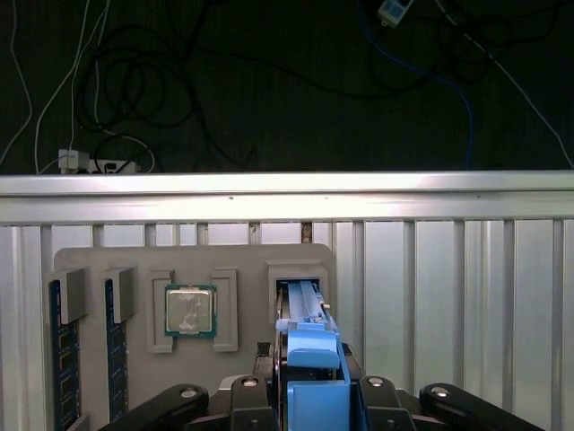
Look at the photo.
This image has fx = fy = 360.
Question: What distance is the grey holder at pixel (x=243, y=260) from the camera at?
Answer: 26.4 cm

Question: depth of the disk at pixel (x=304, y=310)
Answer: 16.8 cm

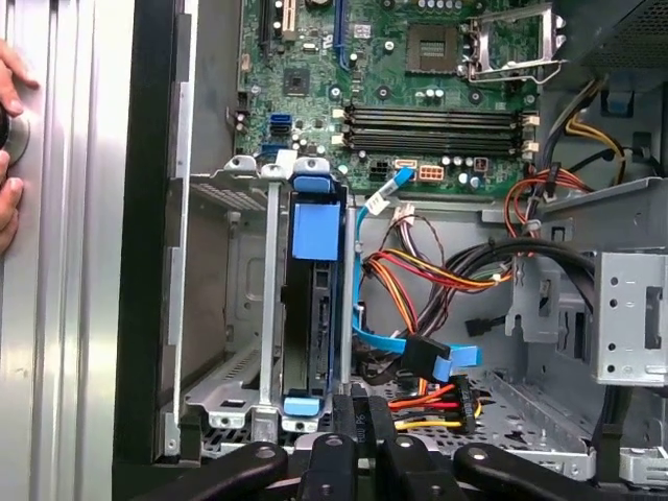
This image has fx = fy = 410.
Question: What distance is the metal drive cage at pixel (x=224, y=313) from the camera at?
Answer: 34.5 cm

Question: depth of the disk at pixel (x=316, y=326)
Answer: 20.2 cm

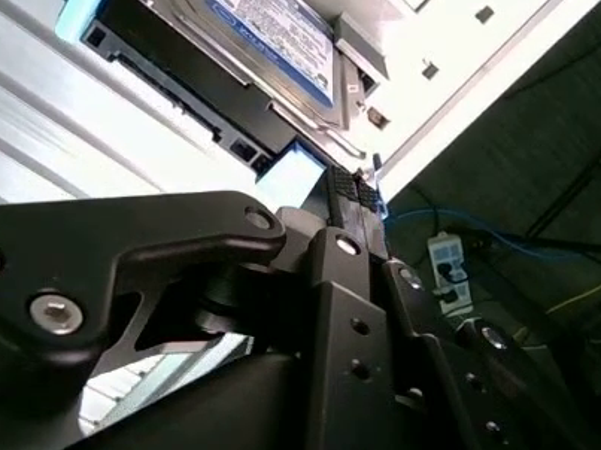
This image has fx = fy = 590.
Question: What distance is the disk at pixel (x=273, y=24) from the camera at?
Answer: 23.7 cm

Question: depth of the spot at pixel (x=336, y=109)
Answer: 22.0 cm

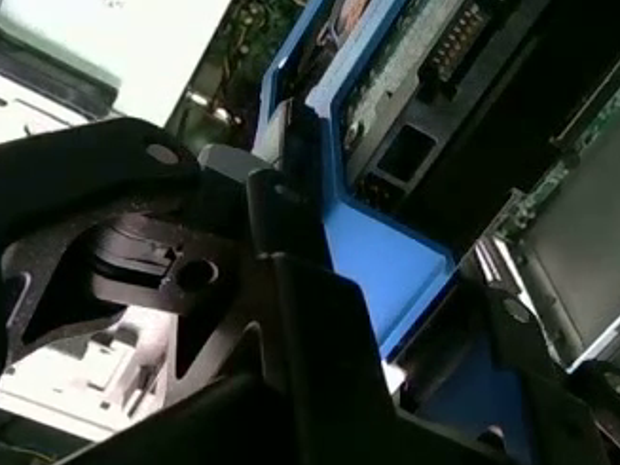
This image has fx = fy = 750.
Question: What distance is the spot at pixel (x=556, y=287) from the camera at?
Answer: 44.0 cm

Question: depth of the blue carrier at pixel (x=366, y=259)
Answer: 13.2 cm

